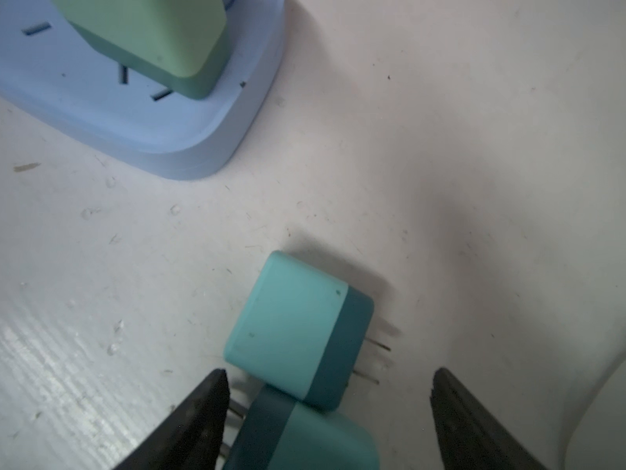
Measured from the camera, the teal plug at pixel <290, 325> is 9.4 cm away.
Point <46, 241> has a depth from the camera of 11.0 cm.
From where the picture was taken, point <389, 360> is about 12.4 cm away.
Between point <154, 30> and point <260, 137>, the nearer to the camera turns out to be point <154, 30>.
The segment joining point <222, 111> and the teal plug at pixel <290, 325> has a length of 7.7 cm.
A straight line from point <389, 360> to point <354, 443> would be 4.0 cm long.
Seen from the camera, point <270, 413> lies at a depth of 8.9 cm.
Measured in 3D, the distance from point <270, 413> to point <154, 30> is 10.8 cm.
